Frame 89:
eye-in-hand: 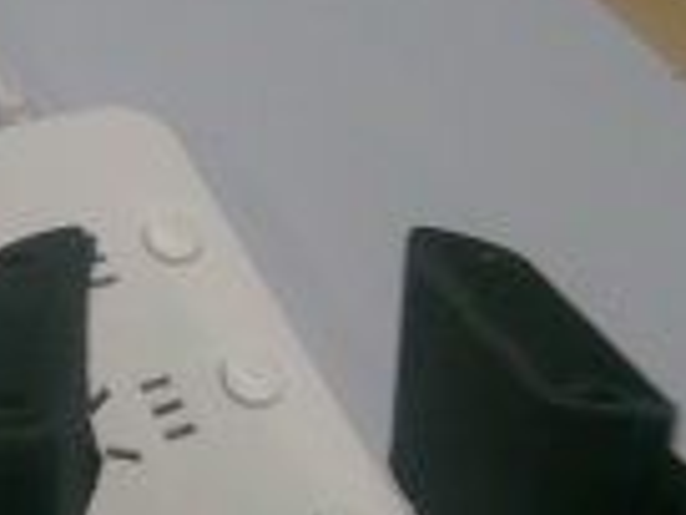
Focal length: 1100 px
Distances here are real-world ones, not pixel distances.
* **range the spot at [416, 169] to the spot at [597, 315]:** 71 millimetres
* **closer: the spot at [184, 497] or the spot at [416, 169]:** The spot at [184, 497]
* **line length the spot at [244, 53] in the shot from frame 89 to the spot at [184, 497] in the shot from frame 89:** 182 millimetres
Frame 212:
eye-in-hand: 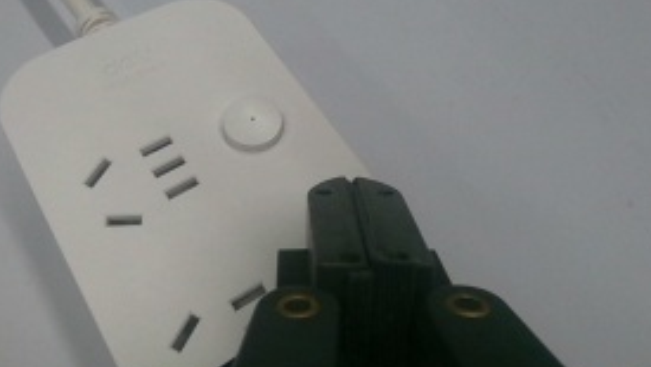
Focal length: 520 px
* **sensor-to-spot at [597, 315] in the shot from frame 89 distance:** 353 millimetres
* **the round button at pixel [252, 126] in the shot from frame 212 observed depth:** 122 millimetres
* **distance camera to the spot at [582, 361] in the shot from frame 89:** 85 millimetres
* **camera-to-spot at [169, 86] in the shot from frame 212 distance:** 127 millimetres
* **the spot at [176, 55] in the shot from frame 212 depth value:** 131 millimetres
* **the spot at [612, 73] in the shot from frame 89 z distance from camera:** 431 millimetres
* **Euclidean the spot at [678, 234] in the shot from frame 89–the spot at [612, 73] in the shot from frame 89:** 75 millimetres
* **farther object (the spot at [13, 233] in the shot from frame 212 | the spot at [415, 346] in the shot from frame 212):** The spot at [13, 233] in the shot from frame 212
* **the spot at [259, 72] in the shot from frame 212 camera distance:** 132 millimetres
